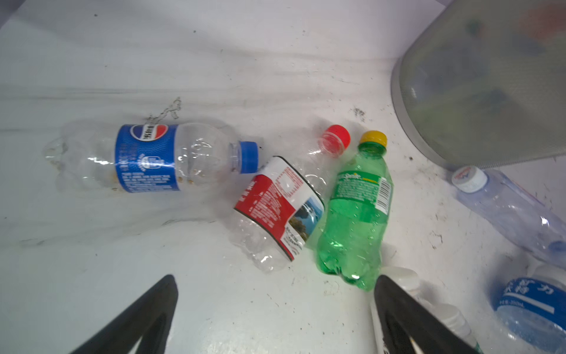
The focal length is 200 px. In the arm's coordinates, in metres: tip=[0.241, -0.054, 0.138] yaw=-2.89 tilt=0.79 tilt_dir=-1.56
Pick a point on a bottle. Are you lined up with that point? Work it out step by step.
Bottle: pixel (348, 255)
Where the gripper would land if lowered straight down: (248, 262)
Error right in the picture: about 0.086 m
Error up in the picture: about 0.008 m
Picture right, in the arm's axes = (cos(yaw), sin(yaw)) = (cos(-2.89), sin(-2.89)) = (-0.969, -0.249)
Picture up, in the arm's axes = (-sin(yaw), cos(yaw)) = (0.249, -0.969)
Move = error right * picture right + error up * picture up = 0.086 * (-0.969, -0.249) + 0.008 * (0.249, -0.969) = (-0.081, -0.029) m
New position = tip + move = (0.241, -0.054) + (-0.081, -0.029) = (0.160, -0.083) m
Length of the move = sqrt((-0.081)^2 + (-0.029)^2) = 0.086 m
Lined up (within 0.02 m)? 0.086 >= 0.02, so no
